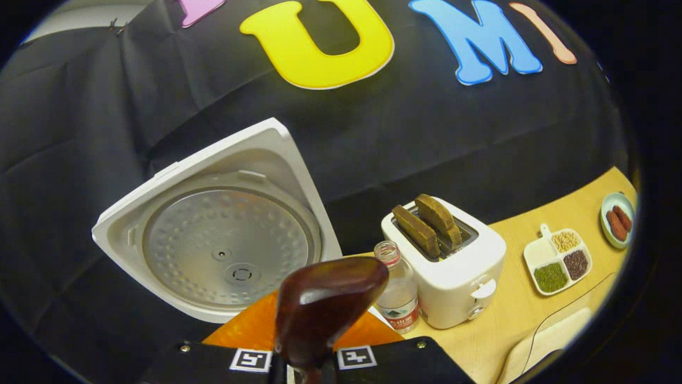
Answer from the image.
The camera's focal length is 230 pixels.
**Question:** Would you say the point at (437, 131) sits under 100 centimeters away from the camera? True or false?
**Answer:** true

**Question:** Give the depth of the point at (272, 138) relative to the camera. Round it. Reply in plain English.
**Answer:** The depth is 16 centimeters.

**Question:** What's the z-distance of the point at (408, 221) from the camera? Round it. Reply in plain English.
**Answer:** It's roughly 32 centimeters from the lens.

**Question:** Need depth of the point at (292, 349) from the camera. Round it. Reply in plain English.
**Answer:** The camera is 6 centimeters from the point at (292, 349).

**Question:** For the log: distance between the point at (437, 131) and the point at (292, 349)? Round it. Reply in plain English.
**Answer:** That's roughly 53 centimeters.

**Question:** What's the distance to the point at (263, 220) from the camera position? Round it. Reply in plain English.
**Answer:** 19 centimeters.

